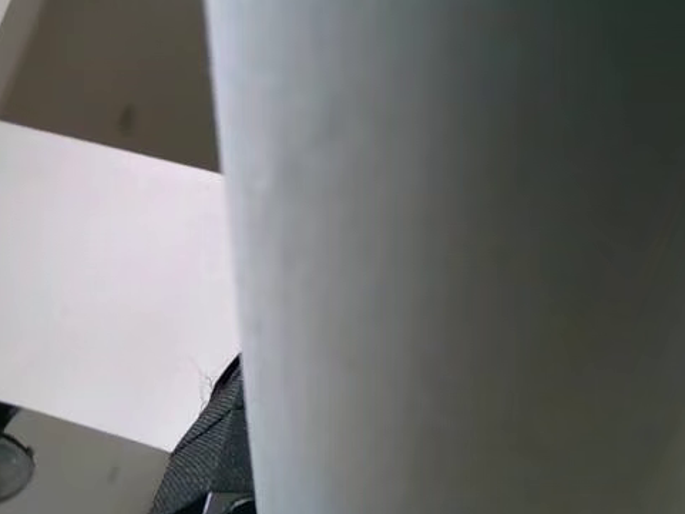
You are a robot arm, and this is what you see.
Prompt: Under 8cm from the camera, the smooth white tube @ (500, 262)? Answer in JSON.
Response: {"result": true}

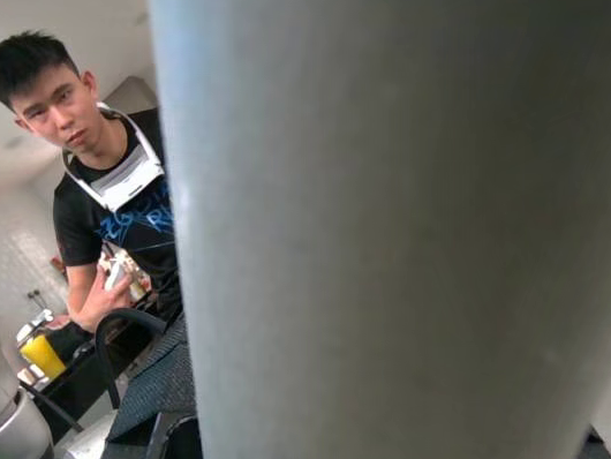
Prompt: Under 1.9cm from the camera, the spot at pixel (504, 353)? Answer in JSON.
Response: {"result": false}

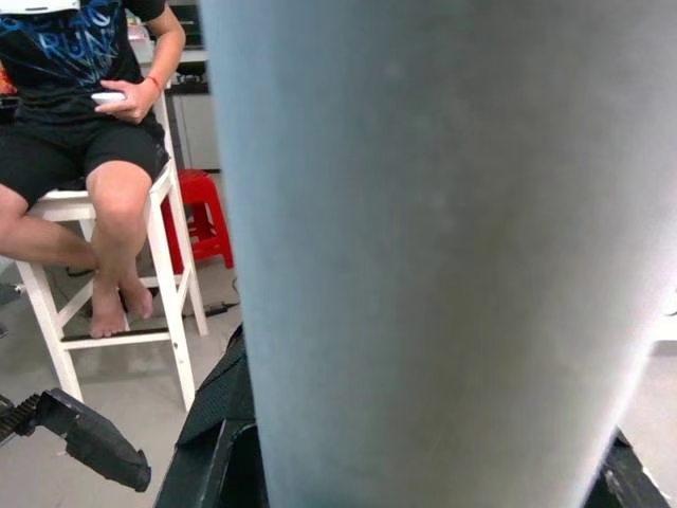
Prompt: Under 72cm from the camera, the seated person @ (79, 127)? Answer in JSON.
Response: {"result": false}

